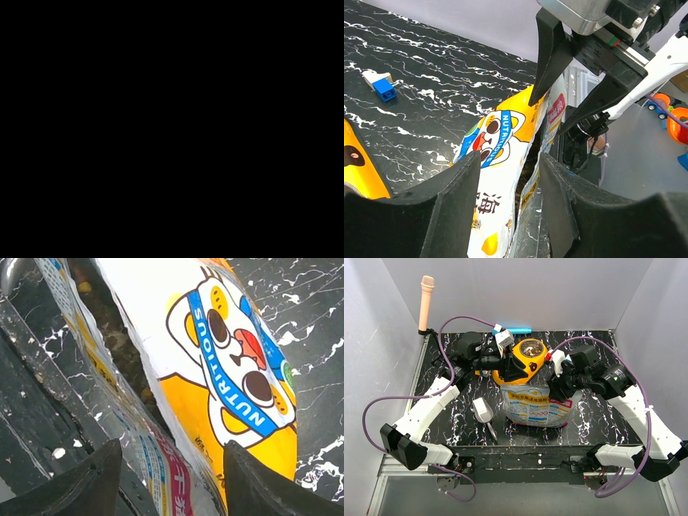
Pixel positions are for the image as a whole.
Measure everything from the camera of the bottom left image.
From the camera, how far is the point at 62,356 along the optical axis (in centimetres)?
42.7

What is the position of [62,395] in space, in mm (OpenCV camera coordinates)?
(-145, 12, 438)

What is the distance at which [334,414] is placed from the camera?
16.09 inches

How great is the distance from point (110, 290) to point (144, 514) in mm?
348

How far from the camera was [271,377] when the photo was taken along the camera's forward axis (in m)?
0.23

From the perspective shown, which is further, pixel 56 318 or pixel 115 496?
pixel 56 318

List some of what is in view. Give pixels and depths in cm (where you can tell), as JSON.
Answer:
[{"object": "bag", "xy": [242, 366], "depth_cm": 21.2}, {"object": "pet food", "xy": [108, 328]}]

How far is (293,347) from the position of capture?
40.7cm

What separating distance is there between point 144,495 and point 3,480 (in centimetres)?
19.3

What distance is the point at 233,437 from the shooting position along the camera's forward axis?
183 mm

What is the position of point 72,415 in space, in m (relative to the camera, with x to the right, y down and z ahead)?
(-0.133, 0.039, 0.441)

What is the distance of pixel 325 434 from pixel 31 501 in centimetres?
40.5

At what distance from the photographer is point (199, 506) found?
16.7 cm

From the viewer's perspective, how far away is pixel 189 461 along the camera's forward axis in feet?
0.53

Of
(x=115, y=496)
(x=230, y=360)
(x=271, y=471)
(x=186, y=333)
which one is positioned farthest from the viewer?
(x=230, y=360)

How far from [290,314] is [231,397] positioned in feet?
0.84

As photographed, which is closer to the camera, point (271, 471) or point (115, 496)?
point (271, 471)

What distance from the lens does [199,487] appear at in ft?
0.54
